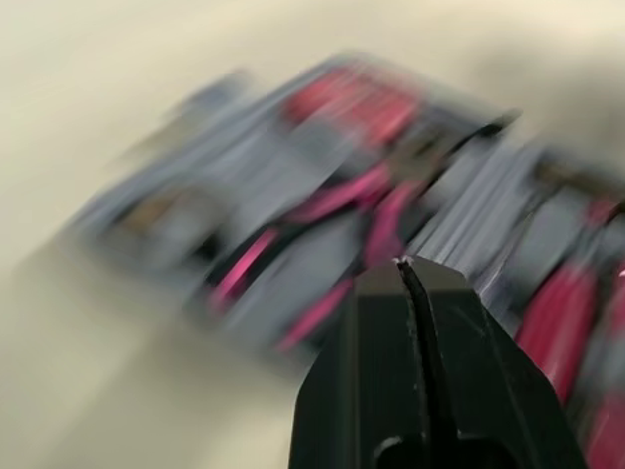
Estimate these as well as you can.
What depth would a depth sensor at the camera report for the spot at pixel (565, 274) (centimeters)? Approximately 21.3 cm
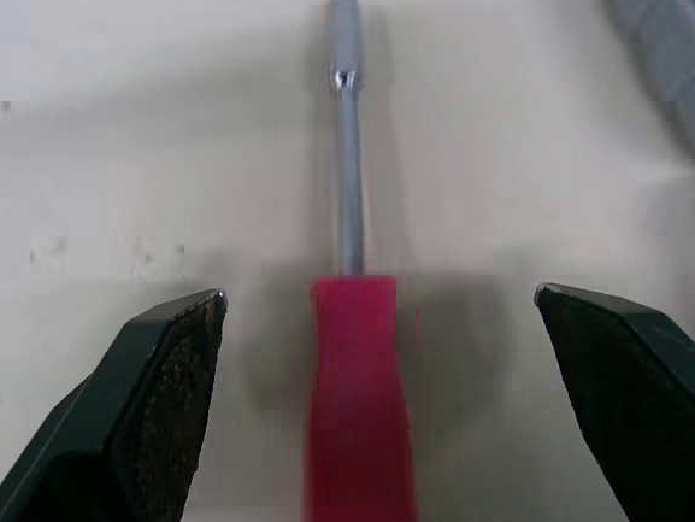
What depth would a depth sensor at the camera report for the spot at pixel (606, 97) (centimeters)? Approximately 12.7 cm
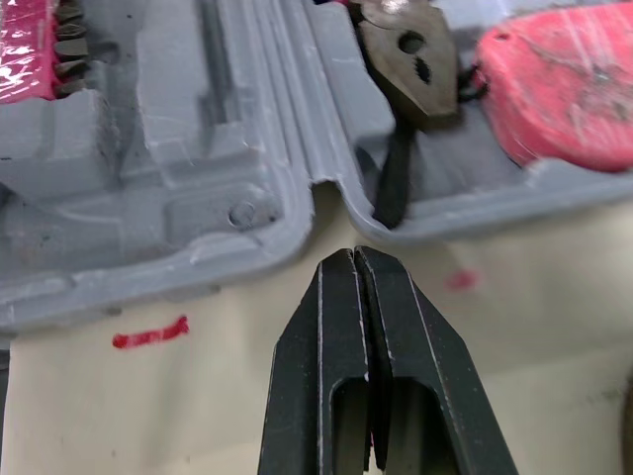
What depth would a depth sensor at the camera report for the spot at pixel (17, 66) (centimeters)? Approximately 11.4 cm
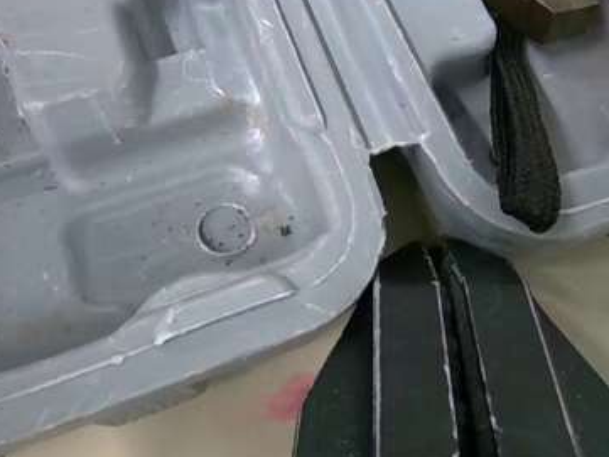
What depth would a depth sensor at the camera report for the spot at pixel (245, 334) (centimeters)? Approximately 7.6 cm
